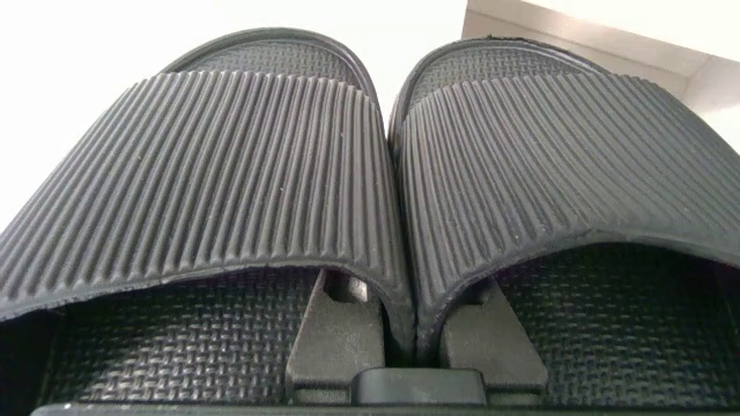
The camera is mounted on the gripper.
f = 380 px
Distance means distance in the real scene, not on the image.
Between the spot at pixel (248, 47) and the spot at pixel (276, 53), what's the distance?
1.2 cm
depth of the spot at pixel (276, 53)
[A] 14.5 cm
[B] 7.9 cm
A
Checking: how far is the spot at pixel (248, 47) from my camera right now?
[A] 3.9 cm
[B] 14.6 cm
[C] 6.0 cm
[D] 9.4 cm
B
